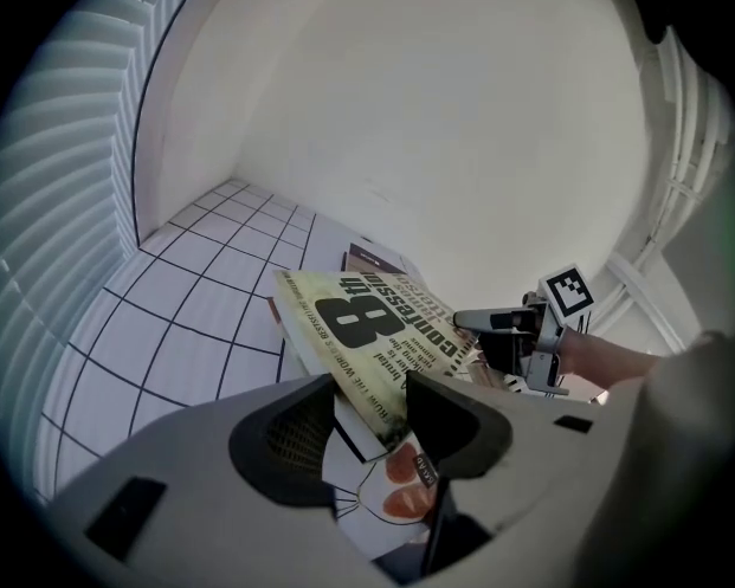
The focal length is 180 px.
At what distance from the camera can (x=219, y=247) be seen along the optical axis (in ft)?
0.667

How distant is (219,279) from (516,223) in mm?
888

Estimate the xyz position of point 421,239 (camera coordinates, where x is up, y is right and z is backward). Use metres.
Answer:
(0.178, 0.179, -0.557)

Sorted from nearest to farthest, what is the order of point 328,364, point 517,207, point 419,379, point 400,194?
point 419,379 < point 328,364 < point 400,194 < point 517,207

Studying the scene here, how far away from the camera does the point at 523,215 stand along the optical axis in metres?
0.530

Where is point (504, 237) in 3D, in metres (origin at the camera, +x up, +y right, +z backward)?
(0.225, 0.552, -0.596)

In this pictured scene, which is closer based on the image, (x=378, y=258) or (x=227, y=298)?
(x=227, y=298)

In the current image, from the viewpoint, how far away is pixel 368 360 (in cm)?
11.8

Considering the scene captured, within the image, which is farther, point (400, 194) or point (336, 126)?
point (400, 194)

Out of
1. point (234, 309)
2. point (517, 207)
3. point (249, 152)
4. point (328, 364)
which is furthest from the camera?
point (517, 207)

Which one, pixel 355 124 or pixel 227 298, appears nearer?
pixel 227 298

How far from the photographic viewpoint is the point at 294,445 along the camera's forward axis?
0.055m

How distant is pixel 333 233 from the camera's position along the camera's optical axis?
0.417 metres

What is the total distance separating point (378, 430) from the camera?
82 mm

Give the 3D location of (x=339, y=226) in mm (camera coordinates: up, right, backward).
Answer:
(183, -77, -462)

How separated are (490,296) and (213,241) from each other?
3.659 feet

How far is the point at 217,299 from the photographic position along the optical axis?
16.4 centimetres

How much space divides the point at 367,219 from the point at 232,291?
40.0cm

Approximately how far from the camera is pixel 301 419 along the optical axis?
62mm

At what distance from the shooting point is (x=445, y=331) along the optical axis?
198mm

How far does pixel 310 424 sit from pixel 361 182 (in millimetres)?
482

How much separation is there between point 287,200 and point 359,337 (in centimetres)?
42.4

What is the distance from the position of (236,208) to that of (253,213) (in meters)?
0.035
